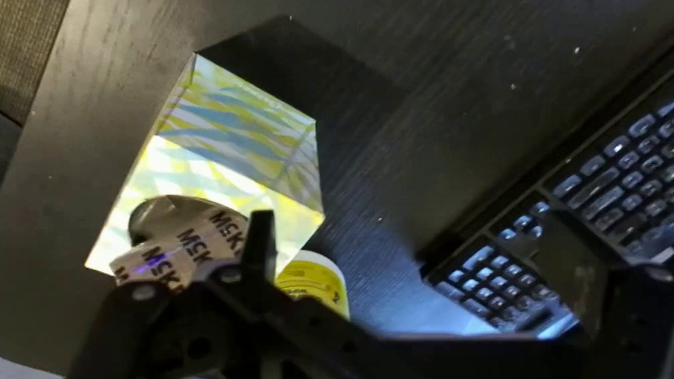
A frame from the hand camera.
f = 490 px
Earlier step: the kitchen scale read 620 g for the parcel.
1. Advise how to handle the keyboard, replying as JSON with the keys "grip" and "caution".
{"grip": "hold it by the edges of its frame", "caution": "avoid pressing the keys"}
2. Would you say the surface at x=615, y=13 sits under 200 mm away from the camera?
No.
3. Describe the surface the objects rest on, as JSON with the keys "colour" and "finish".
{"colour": "dark, nearly black", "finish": "wood-grain look"}
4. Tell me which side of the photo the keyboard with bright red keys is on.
The right, but its keys are dark, not red.
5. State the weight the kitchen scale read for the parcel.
620 g
